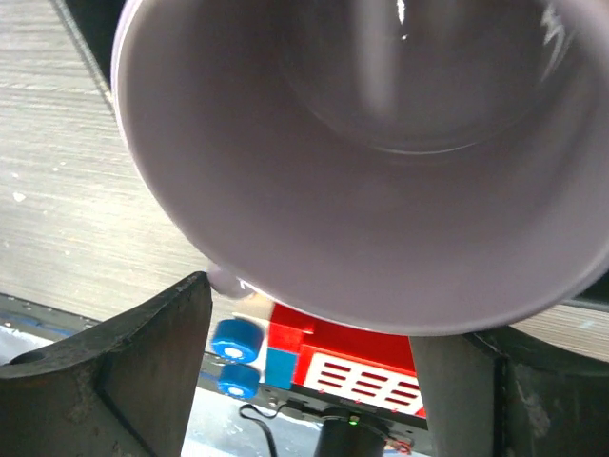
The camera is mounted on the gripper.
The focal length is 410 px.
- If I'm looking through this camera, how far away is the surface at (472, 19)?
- 11.4 cm
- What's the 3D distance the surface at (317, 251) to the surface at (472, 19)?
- 7.8 cm
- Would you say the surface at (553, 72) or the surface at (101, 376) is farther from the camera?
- the surface at (553, 72)
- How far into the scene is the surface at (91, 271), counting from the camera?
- 35.8 cm
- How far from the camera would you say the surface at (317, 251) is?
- 10.7 cm
